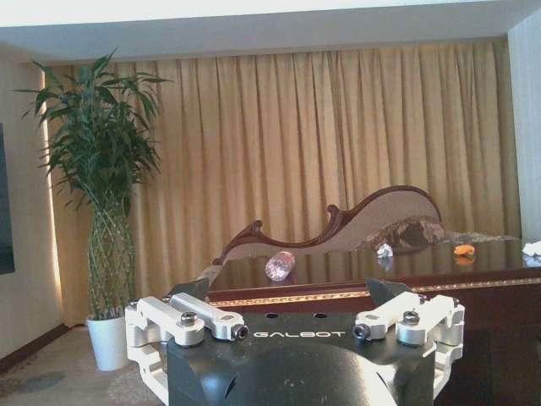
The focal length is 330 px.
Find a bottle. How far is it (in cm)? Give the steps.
Location: (281, 266)
Edge pixels: (268, 259), (291, 272)
Size in pixels = √((291 - 268)² + (272 - 259)²) = 26 px
Real size ≈ 7.5 cm
Depth = focal length × real size / size in pixels = 330 × 7.5 / 26 = 95.2 cm
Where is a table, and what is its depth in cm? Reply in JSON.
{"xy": [339, 271], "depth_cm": 95.1}
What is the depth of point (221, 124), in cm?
295.0
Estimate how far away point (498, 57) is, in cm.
302.3
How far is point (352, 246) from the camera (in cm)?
234.7
